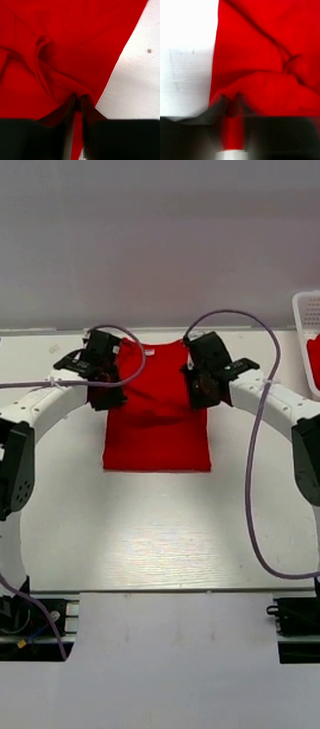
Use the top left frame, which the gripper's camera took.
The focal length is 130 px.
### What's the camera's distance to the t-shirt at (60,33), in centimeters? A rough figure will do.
I'd say 19 centimeters.

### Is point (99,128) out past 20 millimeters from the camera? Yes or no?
Yes.

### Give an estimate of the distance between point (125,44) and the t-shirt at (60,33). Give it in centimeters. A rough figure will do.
Roughly 9 centimeters.

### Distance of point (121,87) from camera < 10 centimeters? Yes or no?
No.

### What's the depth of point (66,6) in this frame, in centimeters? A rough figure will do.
About 18 centimeters.

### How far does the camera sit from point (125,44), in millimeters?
187 millimeters, roughly.

